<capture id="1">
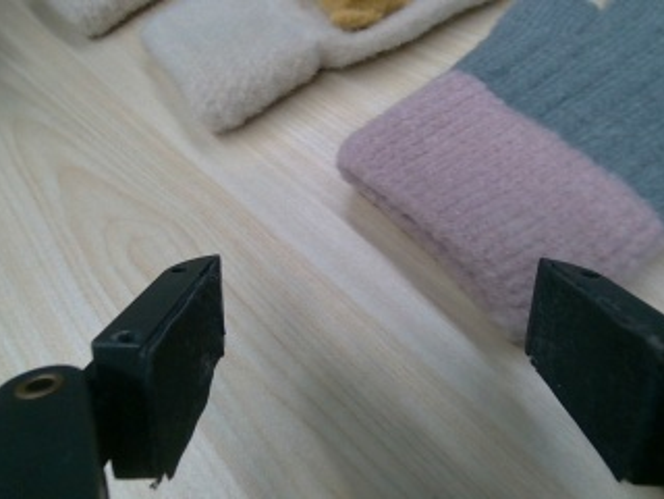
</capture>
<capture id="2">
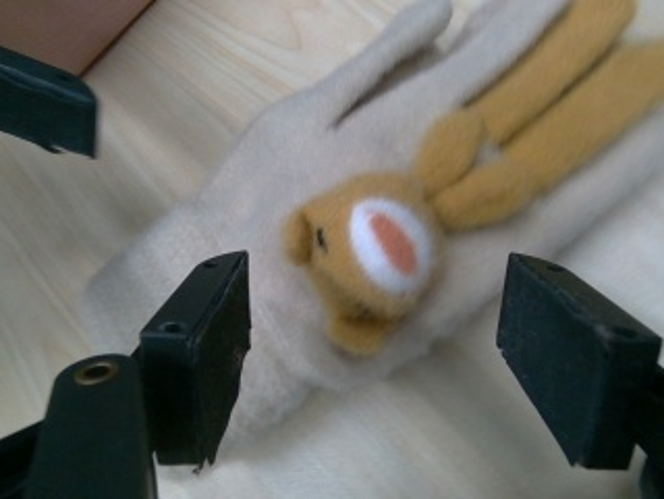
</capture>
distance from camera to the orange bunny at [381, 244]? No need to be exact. 9 cm
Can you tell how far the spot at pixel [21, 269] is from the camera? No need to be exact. 21 cm
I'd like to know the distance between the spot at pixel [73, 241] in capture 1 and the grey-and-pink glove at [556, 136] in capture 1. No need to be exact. 16 cm
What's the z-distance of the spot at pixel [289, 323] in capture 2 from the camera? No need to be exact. 10 cm
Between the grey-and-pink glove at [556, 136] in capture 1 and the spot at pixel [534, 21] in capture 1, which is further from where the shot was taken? the spot at pixel [534, 21] in capture 1
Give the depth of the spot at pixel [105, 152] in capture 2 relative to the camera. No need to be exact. 21 cm
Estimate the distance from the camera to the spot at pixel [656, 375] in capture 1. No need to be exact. 6 cm
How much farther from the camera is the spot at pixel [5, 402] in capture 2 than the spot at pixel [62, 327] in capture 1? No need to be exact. 4 cm
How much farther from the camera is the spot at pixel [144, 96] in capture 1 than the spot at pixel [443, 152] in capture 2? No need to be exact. 8 cm
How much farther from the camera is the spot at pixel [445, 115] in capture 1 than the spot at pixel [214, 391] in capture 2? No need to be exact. 6 cm
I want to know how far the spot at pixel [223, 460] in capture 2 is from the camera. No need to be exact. 15 cm
